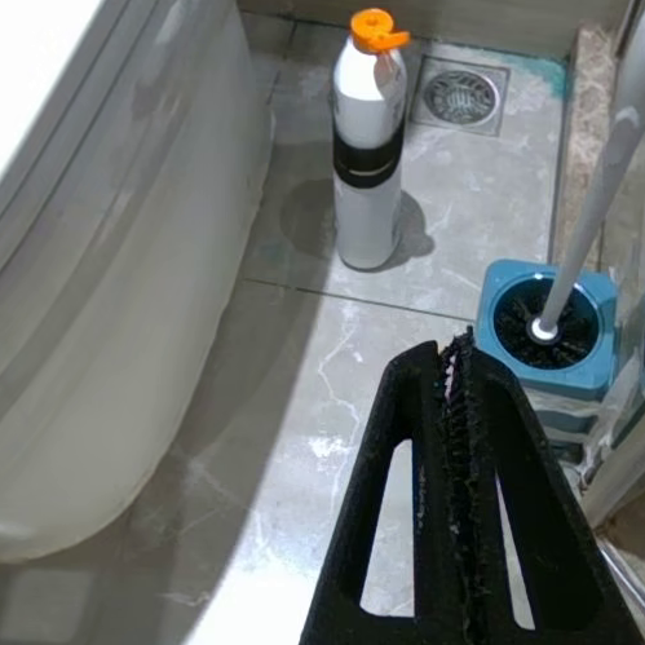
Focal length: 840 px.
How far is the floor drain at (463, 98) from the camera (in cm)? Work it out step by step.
True size ≈ 7.5 cm
Edge pixels: (425, 98), (495, 98)
Apparent size = 495 − 425 = 70 px
Distance = focal length × true size ÷ apparent size = 840 × 7.5 ÷ 70 = 90.0 cm
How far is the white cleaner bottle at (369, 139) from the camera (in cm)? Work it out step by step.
True size ≈ 5.4 cm
Edge pixels: (333, 137), (402, 141)
Apparent size = √((402 − 333)² + (141 − 137)²) = 69 px
Distance = focal length × true size ÷ apparent size = 840 × 5.4 ÷ 69 = 65.7 cm
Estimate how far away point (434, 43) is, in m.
0.913
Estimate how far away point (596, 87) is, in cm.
83.4
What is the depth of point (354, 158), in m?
0.650
